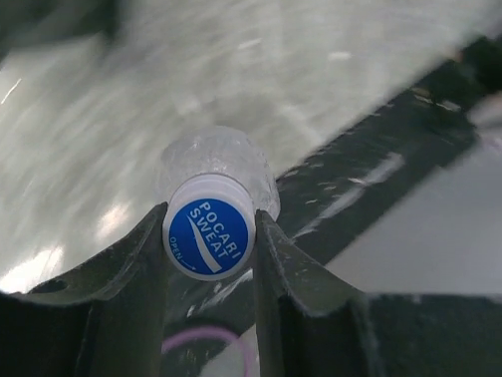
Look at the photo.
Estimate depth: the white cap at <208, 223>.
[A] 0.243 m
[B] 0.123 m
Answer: B
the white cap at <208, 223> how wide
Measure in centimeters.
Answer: 3.0 cm
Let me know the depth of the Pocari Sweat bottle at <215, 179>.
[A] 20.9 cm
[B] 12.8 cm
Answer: B
